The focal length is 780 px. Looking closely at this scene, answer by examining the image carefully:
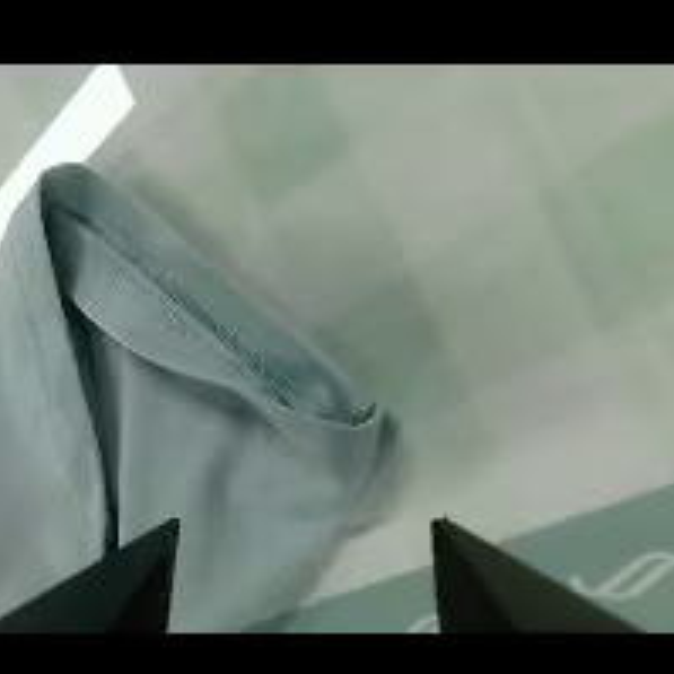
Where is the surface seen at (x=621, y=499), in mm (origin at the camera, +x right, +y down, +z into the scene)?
(71, 41, 197)

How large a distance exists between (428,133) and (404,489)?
10.4 centimetres

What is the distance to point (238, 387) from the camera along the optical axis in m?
0.26

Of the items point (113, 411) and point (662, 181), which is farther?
point (113, 411)

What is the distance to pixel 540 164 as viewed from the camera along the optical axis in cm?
20.8

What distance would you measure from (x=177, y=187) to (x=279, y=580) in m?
0.14

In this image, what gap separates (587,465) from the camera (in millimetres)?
202

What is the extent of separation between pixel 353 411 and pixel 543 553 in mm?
69

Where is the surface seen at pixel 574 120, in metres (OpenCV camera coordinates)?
(0.060, -0.054, 0.204)

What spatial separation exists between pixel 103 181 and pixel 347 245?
10.2 centimetres

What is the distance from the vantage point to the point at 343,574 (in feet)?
0.82

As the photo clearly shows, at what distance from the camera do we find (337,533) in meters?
0.25

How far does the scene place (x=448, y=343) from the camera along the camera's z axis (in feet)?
0.73

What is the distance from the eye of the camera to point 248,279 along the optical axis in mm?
266

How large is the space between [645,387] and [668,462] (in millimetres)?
19

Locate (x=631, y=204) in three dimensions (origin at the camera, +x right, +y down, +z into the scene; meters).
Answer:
(0.071, -0.032, 0.194)

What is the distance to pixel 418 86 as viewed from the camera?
0.23 metres

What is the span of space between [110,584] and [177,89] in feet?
0.61

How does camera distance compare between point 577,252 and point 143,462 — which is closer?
point 577,252

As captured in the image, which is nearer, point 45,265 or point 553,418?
point 553,418

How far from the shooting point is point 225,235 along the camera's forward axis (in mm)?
274
